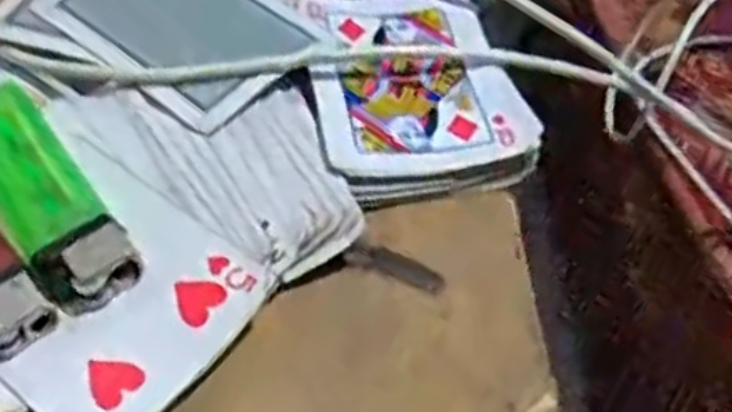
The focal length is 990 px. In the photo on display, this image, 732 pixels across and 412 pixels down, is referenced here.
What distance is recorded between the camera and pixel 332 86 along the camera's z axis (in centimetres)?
31.3

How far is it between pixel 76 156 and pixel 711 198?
318 millimetres

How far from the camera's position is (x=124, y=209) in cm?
27.2

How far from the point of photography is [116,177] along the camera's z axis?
0.921 feet

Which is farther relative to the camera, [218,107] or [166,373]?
[218,107]

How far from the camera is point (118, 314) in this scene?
0.26 metres

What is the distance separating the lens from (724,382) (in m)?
0.44

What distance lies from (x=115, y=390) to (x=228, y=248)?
46 millimetres

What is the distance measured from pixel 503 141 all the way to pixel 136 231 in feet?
0.37

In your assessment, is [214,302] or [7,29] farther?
[7,29]

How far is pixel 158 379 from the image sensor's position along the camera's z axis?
0.803 ft

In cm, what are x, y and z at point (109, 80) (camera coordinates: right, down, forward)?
(-7.9, -3.9, 30.6)

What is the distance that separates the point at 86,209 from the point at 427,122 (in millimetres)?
106

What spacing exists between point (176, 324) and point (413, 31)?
0.458 ft

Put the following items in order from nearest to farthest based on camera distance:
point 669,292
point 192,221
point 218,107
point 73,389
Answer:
1. point 73,389
2. point 192,221
3. point 218,107
4. point 669,292

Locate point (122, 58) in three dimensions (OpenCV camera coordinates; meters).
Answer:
(-0.076, -0.046, 0.312)

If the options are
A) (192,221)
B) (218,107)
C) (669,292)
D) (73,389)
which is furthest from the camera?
(669,292)

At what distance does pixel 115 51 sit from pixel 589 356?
0.26 meters

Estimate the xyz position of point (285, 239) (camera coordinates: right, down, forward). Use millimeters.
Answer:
(-22, 9, 268)

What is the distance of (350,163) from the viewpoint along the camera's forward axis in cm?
29.1

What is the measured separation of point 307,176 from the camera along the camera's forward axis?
0.940 ft

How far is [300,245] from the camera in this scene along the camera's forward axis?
26.5cm

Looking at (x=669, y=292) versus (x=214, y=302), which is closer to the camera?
(x=214, y=302)
